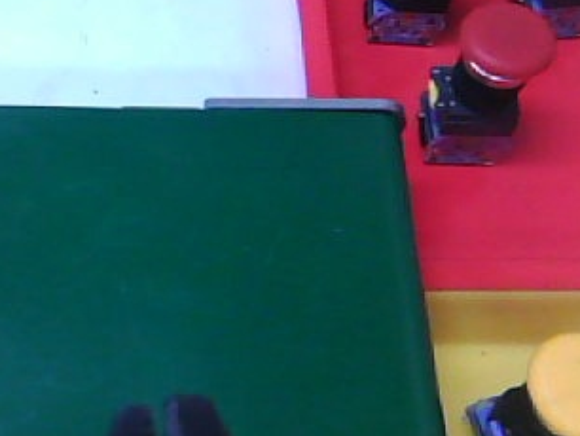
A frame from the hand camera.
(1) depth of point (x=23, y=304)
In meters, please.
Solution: Point (x=23, y=304) sits about 0.313 meters away.
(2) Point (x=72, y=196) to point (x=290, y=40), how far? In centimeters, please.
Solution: Around 18.3 centimeters.
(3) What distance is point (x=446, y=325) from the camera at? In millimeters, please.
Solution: Approximately 396 millimeters.
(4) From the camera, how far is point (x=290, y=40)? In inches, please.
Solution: I'd estimate 18.8 inches.
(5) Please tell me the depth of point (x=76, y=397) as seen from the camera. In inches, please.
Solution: That's 11.9 inches.
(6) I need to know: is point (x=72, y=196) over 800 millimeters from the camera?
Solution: No.
